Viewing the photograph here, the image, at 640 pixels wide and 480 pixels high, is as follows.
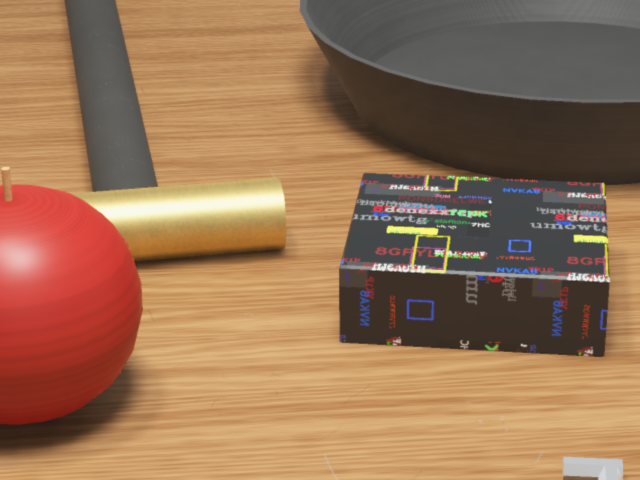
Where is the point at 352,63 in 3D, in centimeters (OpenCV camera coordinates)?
(1.3, -7.2, 72.1)

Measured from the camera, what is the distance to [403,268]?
0.58 metres

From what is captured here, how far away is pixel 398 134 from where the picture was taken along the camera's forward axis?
0.74m

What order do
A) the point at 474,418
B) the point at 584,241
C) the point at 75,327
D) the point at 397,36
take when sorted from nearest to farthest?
the point at 75,327 → the point at 474,418 → the point at 584,241 → the point at 397,36

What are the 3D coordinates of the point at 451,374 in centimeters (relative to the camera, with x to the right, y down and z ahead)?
(4.3, 4.4, 57.9)

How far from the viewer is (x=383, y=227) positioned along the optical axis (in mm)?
611

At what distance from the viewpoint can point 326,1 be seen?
0.81 meters

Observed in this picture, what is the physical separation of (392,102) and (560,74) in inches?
4.94

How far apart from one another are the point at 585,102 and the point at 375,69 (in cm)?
8.8

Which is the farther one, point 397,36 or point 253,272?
point 397,36

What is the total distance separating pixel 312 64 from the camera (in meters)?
0.84

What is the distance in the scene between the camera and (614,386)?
1.875 ft

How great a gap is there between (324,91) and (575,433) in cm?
30.1

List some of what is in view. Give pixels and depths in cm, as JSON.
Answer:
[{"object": "box", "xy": [476, 265], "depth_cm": 58.5}]

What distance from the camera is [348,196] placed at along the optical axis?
2.312ft

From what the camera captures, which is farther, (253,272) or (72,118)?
(72,118)

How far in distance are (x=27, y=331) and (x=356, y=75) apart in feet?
0.83

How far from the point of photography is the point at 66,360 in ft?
1.71
